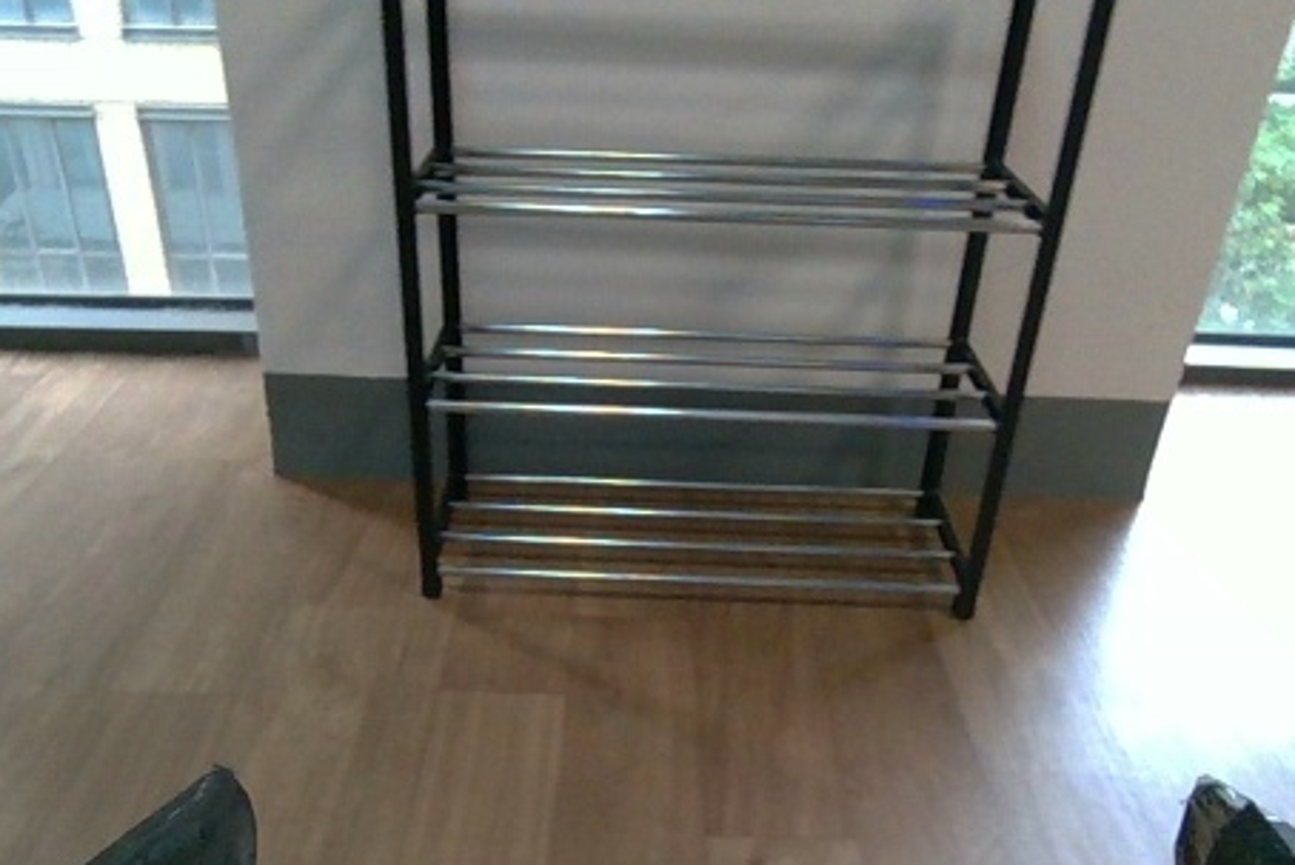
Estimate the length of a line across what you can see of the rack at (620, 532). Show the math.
Physical span ≈ 51.9 cm
Opposite edges: (397, 244), (1059, 244)
Span in the image = 1059 - 397 = 662 px
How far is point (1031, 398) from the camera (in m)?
1.20
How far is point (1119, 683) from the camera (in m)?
0.92
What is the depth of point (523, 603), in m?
1.00
